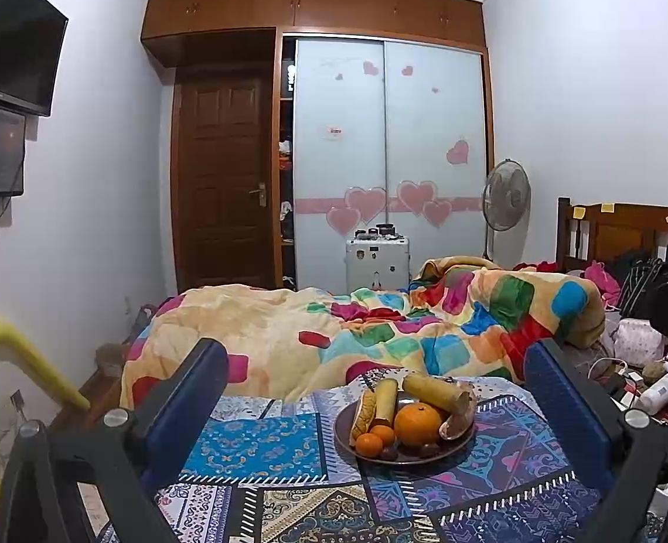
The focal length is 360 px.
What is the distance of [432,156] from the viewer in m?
2.275

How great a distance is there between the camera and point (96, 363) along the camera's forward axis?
1529mm

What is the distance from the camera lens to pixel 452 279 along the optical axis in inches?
46.89

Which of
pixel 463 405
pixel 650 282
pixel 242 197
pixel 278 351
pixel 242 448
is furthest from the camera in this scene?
pixel 242 197

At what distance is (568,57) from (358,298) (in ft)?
5.487

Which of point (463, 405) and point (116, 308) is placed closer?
point (463, 405)

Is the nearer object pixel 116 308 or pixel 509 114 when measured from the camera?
pixel 116 308

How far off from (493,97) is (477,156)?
470mm

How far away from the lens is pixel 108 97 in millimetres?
1603

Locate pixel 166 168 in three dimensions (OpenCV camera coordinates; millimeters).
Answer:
(-1385, -792, 2626)

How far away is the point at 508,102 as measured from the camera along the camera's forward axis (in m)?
2.012

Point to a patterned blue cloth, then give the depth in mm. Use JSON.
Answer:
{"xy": [317, 523], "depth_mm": 315}

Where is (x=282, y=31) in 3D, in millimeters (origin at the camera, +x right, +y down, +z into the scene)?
(-383, -1544, 1970)

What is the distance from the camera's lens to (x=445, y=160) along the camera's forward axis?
2286 mm

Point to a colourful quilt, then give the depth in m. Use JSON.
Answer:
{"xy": [376, 330], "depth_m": 0.974}

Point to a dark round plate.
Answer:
(346, 430)

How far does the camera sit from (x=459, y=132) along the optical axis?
7.405ft

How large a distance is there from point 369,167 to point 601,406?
2301 mm

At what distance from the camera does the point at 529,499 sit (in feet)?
0.969

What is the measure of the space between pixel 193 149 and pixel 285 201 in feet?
3.342
